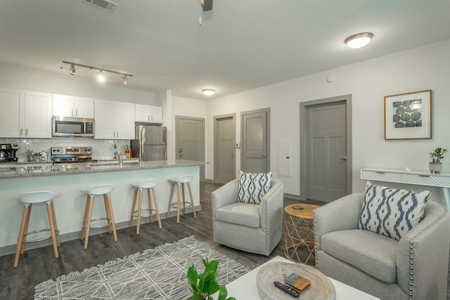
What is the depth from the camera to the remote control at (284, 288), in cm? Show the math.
Edges: (274, 281), (299, 296)
Real size across the line of sight ≈ 15.7 cm
Size in pixels = √((299 - 274)² + (296 - 281)²) = 29 px
Focal length ≈ 220 px
Depth = focal length × real size / size in pixels = 220 × 15.7 / 29 = 119.1 cm
